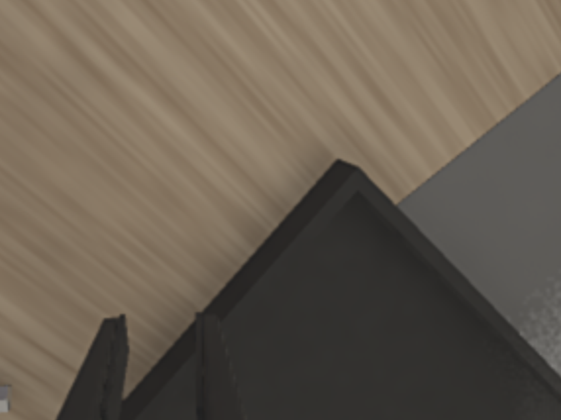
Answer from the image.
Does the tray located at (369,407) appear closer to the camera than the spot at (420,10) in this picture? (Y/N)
N.
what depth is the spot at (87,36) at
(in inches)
About 4.3 in from the camera.
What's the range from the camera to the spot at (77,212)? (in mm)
Close to 120 mm.
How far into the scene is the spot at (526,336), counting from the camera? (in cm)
19.6 cm or so.
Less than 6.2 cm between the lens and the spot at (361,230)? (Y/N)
N.
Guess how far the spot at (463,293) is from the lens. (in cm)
It's 16.2 cm away.
